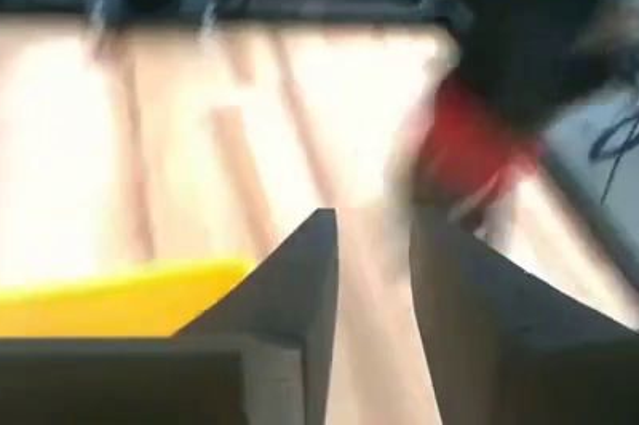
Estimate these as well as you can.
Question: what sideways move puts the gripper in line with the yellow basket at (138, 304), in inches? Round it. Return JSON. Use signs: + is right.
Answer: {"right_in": -5}

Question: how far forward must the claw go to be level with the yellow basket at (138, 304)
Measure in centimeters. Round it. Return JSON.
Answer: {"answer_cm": 14}

